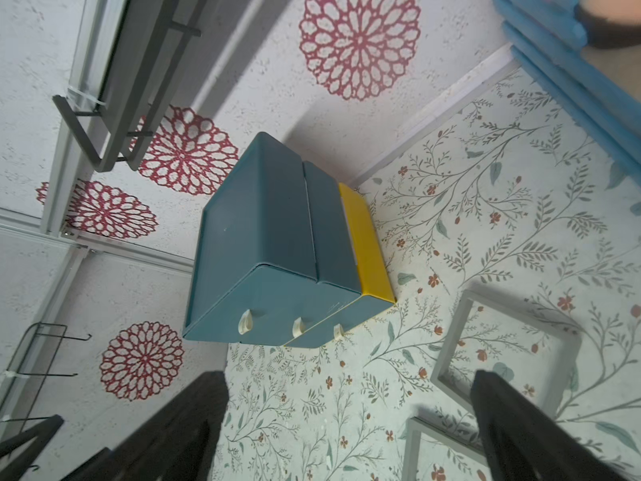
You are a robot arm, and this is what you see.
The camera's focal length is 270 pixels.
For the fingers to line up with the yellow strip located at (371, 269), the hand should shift 3.1 cm to the right.
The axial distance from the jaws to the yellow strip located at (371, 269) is 26.8 cm.
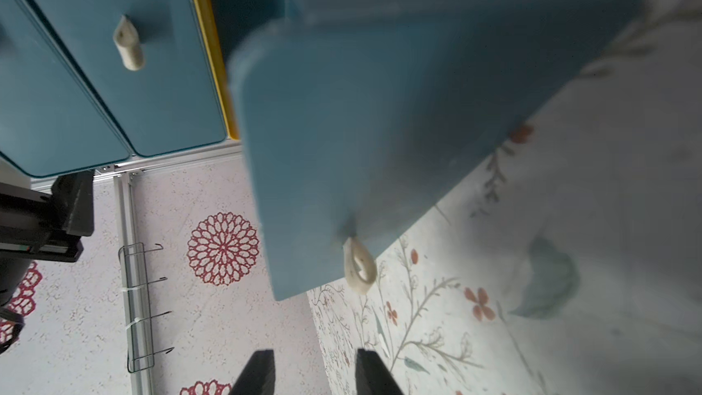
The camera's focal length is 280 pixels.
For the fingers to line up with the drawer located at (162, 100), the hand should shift 10.7 cm to the left.
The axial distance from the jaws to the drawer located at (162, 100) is 13.9 cm.
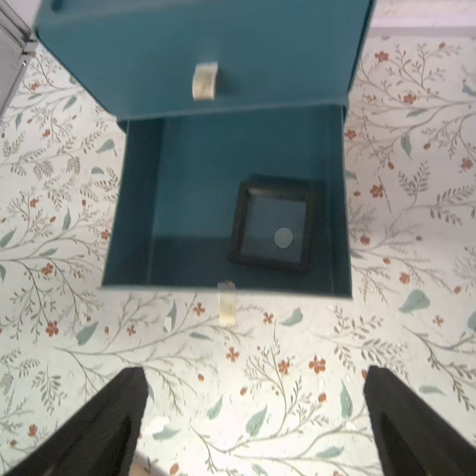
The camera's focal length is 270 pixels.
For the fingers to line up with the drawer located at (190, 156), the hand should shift 7.0 cm to the left.
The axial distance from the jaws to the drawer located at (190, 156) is 22.3 cm.
